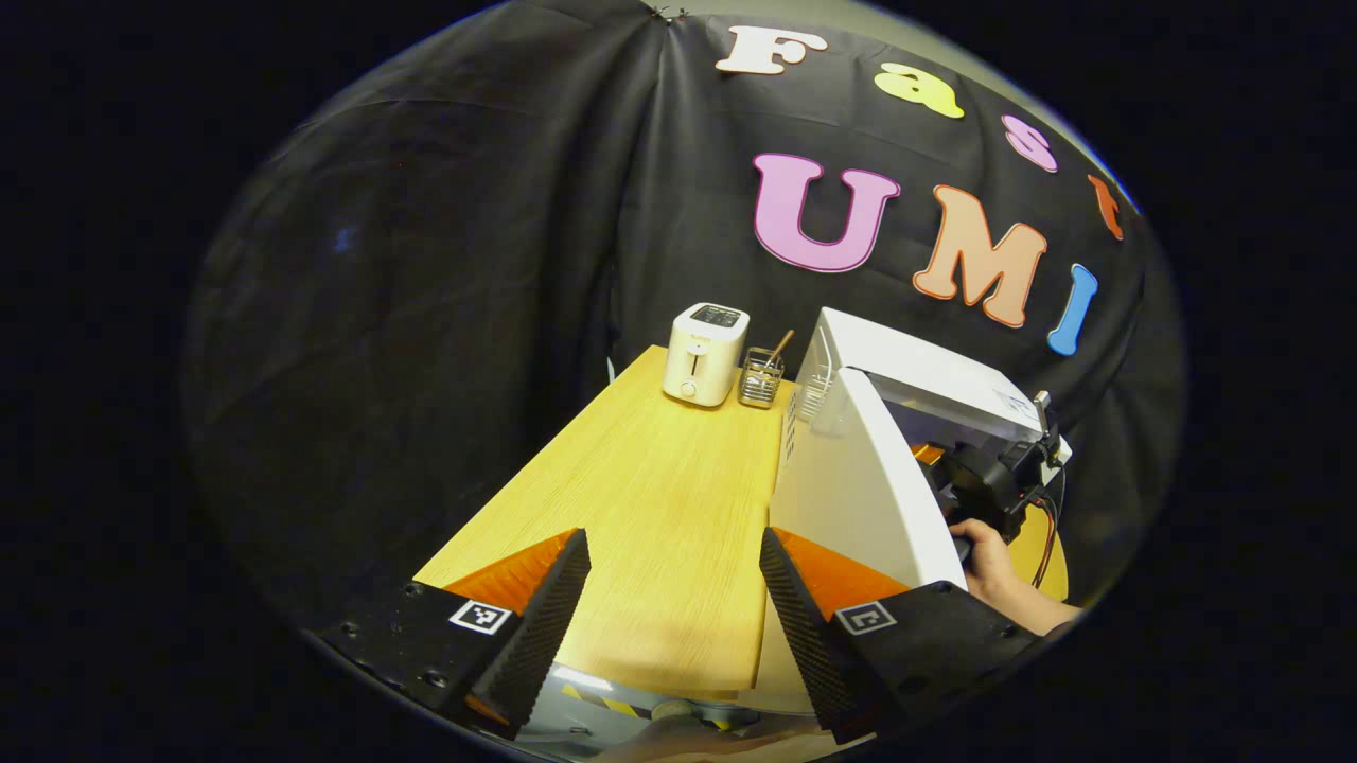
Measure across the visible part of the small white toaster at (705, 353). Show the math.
Physical size ≈ 12.3 cm
Opposite edges: (669, 346), (738, 361)
Apparent size = √((738 - 669)² + (361 - 346)²) = 71 px
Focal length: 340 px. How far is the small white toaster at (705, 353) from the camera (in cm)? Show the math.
Distance from the camera = focal length · physical size / apparent size = 340 · 12.3 / 71 = 58.9 cm
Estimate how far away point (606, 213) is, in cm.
67.7
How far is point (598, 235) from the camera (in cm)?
68.9
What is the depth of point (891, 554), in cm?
13.6
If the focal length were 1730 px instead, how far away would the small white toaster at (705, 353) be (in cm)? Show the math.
Distance from the camera = focal length · physical size / apparent size = 1730 · 12.3 / 71 = 299.7 cm
